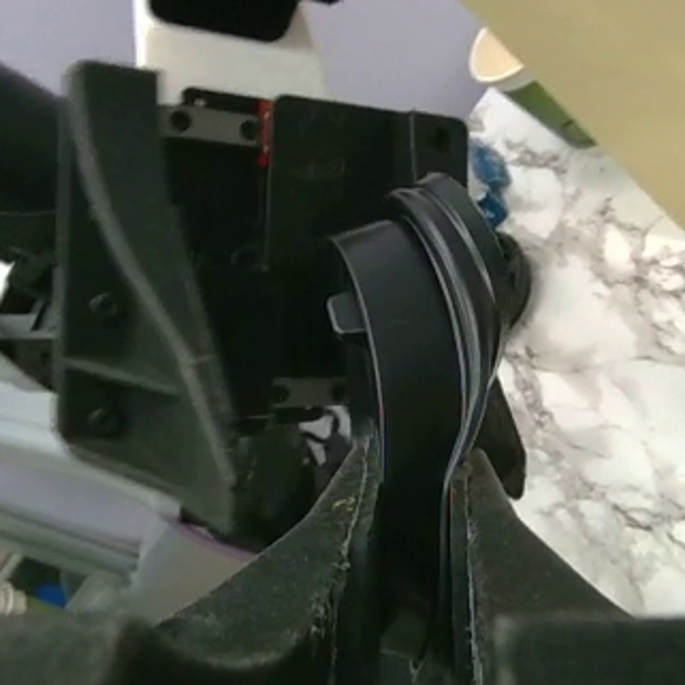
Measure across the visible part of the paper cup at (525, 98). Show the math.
Real size ≈ 10.3 cm
Edges: (472, 45), (573, 146)
Size in pixels = √((573 - 472)² + (146 - 45)²) = 143 px
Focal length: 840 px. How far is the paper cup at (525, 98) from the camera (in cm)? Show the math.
Depth = focal length · real size / size in pixels = 840 · 10.3 / 143 = 60.5 cm
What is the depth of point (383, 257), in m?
0.126
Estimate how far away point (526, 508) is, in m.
0.520
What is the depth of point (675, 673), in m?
0.032
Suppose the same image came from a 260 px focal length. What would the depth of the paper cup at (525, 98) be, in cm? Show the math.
Depth = focal length · real size / size in pixels = 260 · 10.3 / 143 = 18.7 cm
